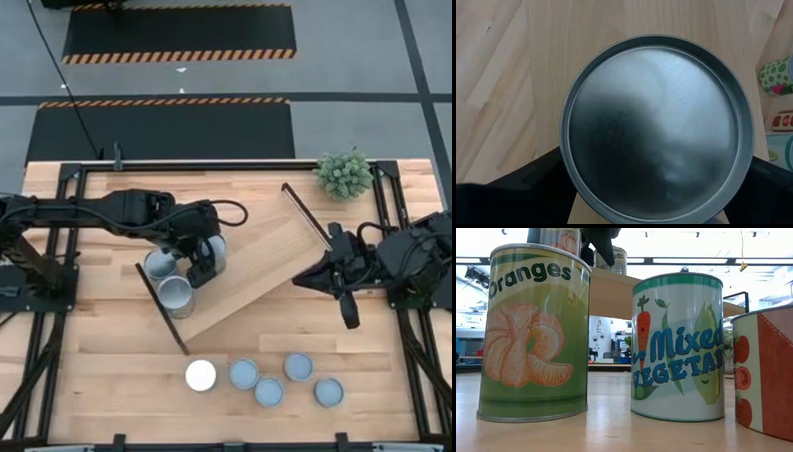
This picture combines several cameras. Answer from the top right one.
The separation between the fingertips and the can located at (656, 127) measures 3 centimeters.
